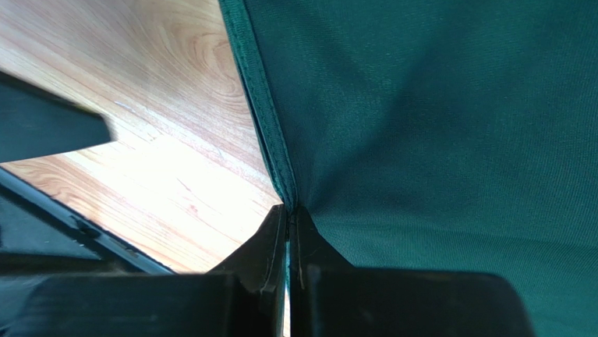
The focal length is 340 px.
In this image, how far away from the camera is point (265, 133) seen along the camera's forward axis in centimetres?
14.1

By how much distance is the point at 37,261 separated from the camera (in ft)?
0.284

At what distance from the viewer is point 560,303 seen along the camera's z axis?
0.143 metres

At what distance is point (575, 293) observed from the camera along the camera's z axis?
13.8cm

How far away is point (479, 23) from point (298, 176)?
0.083 metres

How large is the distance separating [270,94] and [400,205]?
0.072 meters

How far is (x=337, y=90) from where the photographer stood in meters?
0.128

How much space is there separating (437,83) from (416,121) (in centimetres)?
1.5

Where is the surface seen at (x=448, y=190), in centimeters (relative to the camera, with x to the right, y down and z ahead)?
(5.9, 0.9, 13.4)

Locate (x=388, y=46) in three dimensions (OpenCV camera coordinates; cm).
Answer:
(3.1, -4.2, 11.6)

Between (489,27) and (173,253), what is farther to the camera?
(173,253)

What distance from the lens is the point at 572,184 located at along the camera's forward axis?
118mm

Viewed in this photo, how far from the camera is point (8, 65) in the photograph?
0.618ft

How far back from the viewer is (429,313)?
0.031 m

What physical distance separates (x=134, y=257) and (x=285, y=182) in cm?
18.5

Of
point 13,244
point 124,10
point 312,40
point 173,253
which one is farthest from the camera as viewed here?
point 13,244

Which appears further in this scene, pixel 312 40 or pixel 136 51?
pixel 136 51

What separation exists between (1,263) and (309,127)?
10.5 centimetres

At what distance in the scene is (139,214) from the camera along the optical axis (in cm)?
22.0

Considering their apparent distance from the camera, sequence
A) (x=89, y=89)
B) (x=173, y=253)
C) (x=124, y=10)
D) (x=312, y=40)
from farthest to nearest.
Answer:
1. (x=173, y=253)
2. (x=89, y=89)
3. (x=124, y=10)
4. (x=312, y=40)

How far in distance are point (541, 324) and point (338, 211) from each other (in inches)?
4.08

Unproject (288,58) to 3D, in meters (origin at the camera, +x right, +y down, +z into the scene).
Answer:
(-0.004, -0.042, 0.129)

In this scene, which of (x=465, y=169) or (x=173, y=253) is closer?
(x=465, y=169)
